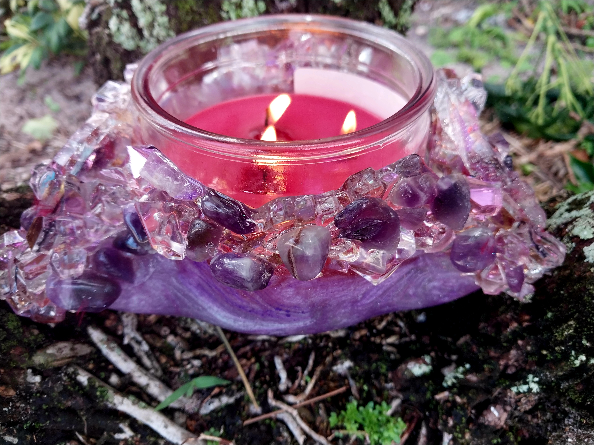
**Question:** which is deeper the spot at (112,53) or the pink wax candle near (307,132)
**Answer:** The spot at (112,53)

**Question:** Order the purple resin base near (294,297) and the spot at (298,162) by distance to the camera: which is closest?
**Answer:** The spot at (298,162)

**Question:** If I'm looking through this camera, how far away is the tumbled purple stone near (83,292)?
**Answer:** 206 mm

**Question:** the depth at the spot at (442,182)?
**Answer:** 193 mm

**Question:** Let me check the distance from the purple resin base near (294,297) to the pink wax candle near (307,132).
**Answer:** 58 mm

